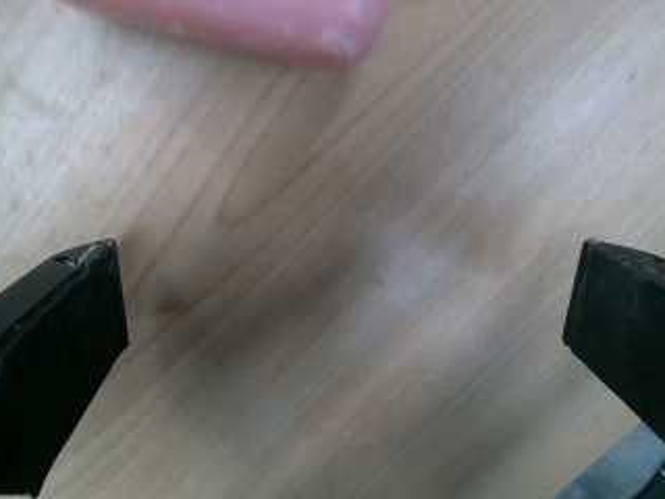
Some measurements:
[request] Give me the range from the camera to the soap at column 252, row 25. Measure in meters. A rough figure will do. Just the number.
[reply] 0.07
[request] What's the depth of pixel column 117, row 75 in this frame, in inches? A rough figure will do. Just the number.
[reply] 3
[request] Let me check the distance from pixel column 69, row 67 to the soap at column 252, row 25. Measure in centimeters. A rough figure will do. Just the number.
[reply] 4
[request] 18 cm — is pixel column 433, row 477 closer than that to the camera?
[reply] yes
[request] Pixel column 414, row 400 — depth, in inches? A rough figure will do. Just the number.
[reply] 5
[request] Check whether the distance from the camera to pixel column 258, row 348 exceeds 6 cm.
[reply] yes
